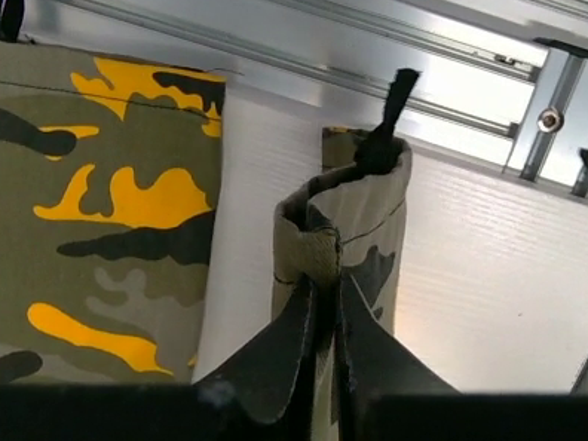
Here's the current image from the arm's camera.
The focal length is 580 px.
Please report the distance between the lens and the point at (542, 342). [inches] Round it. 12 in.
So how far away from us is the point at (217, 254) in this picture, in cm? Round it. 32 cm.
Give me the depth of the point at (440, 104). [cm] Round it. 29 cm.
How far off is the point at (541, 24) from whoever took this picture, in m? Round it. 0.28 m.
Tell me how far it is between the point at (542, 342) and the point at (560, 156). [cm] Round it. 10 cm.
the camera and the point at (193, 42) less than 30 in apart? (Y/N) Y.
